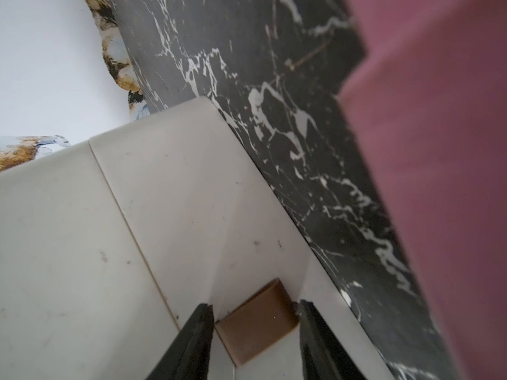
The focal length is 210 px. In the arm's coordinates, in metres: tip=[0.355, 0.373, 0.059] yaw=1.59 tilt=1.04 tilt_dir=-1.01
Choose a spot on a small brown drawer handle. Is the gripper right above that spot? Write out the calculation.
Small brown drawer handle: at (256, 324)
Where the gripper would land: (329, 256)
Offset right in the image: about 0.002 m
Offset up in the image: about -0.008 m
Image right, in the arm's axes = (cos(yaw), sin(yaw)) = (cos(1.59), sin(1.59)) = (-0.019, 1.000)
Image up, in the arm's axes = (-sin(yaw), cos(yaw)) = (-1.000, -0.019)
Move = offset right * image right + offset up * image up = 0.002 * (-0.019, 1.000) + (-0.008) * (-1.000, -0.019) = (0.008, 0.002) m
Target = tip + move = (0.355, 0.373) + (0.008, 0.002) = (0.363, 0.375) m
Length of the move = sqrt(0.008^2 + 0.002^2) = 0.008 m
Lined up (within 0.02 m)? 0.008 < 0.02, so yes
